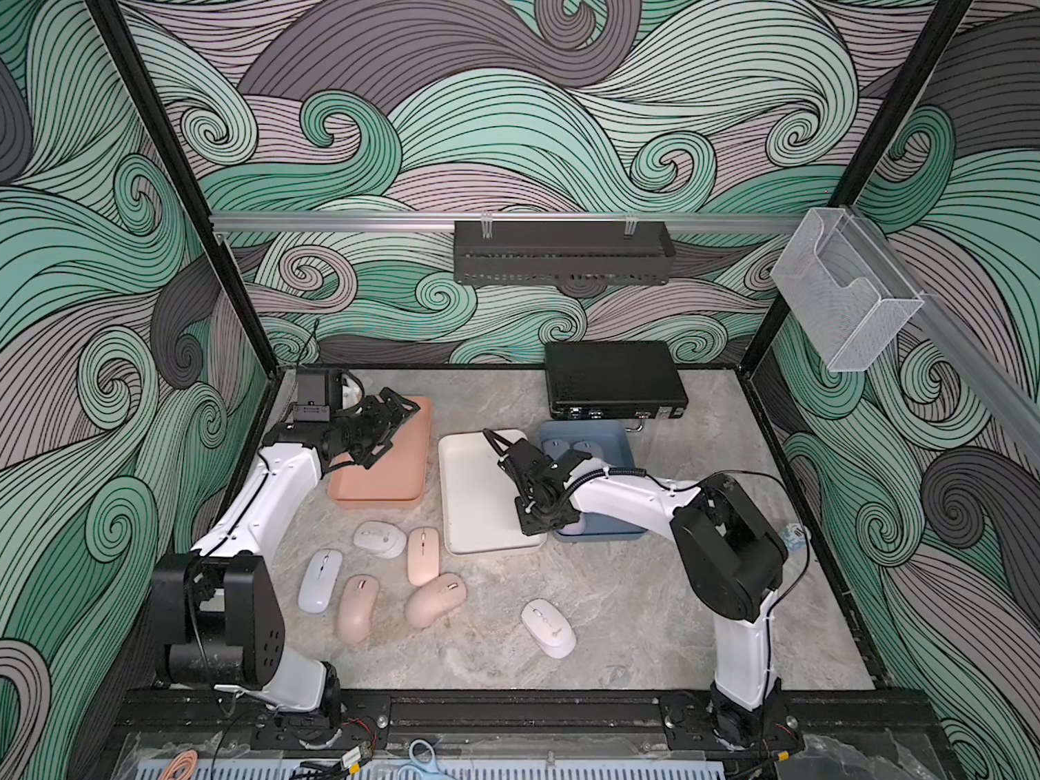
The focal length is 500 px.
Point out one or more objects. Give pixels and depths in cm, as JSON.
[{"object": "blue handled scissors", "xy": [424, 772], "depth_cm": 70.5}, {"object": "pale blue white flat mouse", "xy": [318, 590], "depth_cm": 87.3}, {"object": "white mouse", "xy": [386, 539], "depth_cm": 91.5}, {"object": "black ribbed briefcase", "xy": [581, 386], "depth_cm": 111.5}, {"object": "white slotted cable duct", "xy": [211, 776], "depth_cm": 70.1}, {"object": "black base rail", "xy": [664, 722], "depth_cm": 74.9}]
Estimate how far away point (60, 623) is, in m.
0.664
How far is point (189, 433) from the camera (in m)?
0.952
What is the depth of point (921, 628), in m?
0.786
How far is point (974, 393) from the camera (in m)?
0.660
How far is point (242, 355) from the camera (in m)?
1.162
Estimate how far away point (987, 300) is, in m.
0.682
